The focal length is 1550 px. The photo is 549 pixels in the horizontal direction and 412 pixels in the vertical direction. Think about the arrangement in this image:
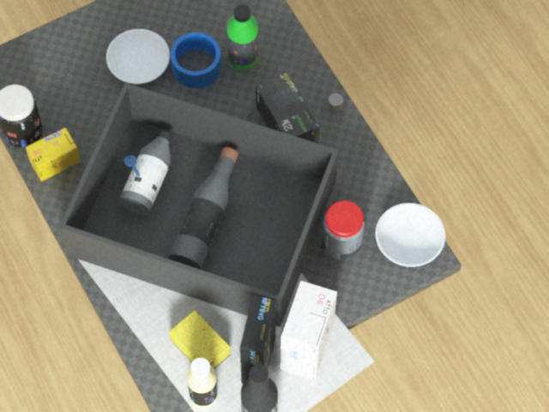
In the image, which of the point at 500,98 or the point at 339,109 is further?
the point at 500,98

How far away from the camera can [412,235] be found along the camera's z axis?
2.756 metres

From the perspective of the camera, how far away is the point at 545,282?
339.1 centimetres

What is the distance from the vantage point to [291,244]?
2.749 meters

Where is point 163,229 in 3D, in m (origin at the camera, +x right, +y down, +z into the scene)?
(-0.198, 0.042, 2.760)

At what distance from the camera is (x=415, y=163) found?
3.514m

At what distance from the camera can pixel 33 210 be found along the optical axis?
136.18 inches

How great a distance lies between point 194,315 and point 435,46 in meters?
1.252

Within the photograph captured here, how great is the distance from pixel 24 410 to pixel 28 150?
0.731 m

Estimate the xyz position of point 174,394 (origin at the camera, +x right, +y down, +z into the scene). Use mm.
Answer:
(-170, 320, 2632)

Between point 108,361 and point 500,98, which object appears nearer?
point 108,361

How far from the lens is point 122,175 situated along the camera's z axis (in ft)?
9.203

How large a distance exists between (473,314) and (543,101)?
560 mm

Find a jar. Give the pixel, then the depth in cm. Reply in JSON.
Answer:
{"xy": [343, 230], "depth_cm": 264.5}

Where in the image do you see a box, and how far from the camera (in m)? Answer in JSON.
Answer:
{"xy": [258, 335], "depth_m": 2.485}

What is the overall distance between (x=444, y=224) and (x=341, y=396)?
0.464 m

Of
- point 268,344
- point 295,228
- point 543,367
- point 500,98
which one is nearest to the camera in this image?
point 268,344

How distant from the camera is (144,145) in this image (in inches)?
111.47

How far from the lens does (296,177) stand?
280.5cm
